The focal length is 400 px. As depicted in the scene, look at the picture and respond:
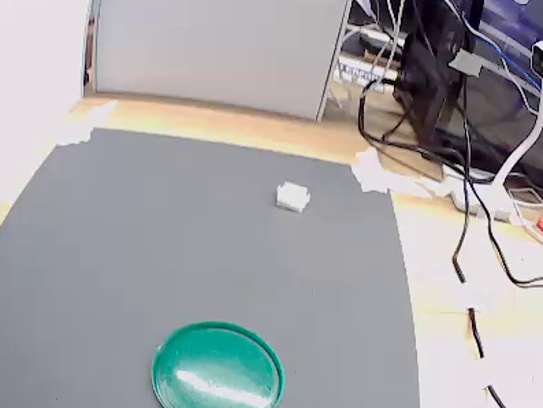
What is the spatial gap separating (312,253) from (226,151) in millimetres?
160

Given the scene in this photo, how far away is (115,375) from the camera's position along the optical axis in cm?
21.1

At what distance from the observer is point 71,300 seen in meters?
0.247

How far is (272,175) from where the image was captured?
0.396 metres

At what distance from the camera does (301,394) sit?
225 millimetres

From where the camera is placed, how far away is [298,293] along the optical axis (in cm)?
29.0

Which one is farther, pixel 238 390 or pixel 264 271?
pixel 264 271

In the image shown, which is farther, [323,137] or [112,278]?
[323,137]

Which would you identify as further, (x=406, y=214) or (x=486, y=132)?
(x=486, y=132)

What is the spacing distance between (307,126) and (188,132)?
0.151 m

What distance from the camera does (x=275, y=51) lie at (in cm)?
44.1

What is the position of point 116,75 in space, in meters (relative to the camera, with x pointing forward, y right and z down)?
(0.480, -0.222, -0.185)

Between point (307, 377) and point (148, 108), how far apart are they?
0.386 m

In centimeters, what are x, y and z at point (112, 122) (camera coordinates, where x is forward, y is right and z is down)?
(43.8, -20.0, -10.3)

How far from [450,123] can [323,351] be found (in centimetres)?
34.2

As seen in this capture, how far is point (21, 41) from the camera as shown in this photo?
0.265m

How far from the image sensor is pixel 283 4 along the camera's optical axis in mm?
394

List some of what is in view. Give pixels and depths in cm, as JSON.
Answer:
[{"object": "small white terminal", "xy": [290, 197], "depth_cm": 36.3}, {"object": "dark-green round lid", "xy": [218, 378], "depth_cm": 22.4}]
